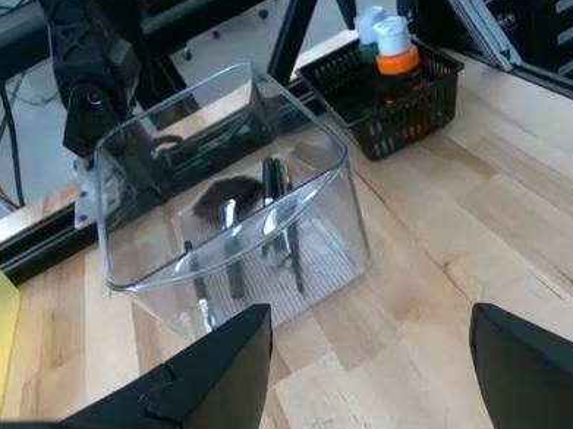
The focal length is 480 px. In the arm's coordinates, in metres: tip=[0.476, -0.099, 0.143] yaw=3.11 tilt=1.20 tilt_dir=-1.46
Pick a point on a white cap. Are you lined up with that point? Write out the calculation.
White cap: at (372, 15)
Where the gripper would land, going straight down: below the picture
Gap right in the picture ≈ 0.008 m
Gap up in the picture ≈ 0.345 m
Picture right, in the arm's axes = (cos(yaw), sin(yaw)) = (cos(3.11), sin(3.11)) = (-1.000, 0.032)
Picture up, in the arm's axes = (-sin(yaw), cos(yaw)) = (-0.032, -1.000)
Move = gap right × picture right + gap up × picture up = 0.008 × (-1.000, 0.032) + 0.345 × (-0.032, -1.000) = (-0.019, -0.345) m
Target = tip + move = (0.476, -0.099) + (-0.019, -0.345) = (0.457, -0.444) m
Length of the move = √((-0.019)² + (-0.345)²) = 0.346 m
Lined up (within 0.02 m)? 0.346 ≥ 0.02, so no
